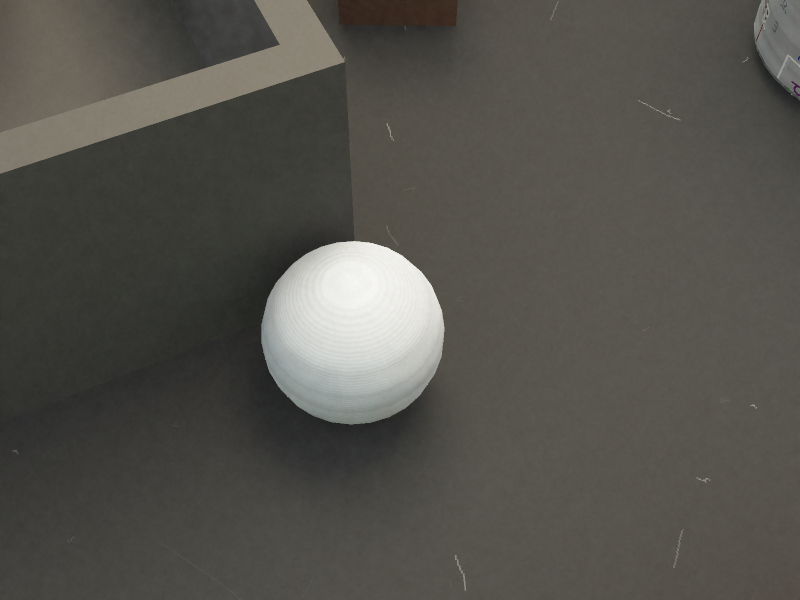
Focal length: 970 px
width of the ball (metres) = 0.038
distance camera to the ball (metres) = 0.192
